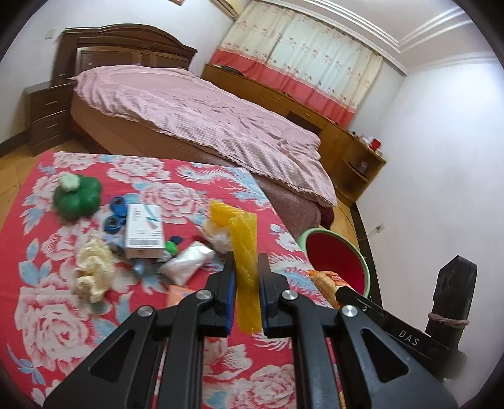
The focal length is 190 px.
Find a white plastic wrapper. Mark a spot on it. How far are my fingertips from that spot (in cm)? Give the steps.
Where the fingertips would meet: pixel (249, 258), depth ≈ 13.1 cm
White plastic wrapper: pixel (181, 267), depth ≈ 21.7 cm
Forward = object depth − fingertip depth = 21.7 − 13.1 = 8.6 cm
Right of the fingertips ≈ -8.2 cm
Down from the fingertips ≈ 3.7 cm
Distance = √(forward² + right² + down²) = √(8.6² + (-8.2)² + 3.7²) = 12.4 cm
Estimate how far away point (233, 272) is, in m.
0.096
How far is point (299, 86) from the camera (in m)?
2.700
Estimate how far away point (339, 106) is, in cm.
266.1
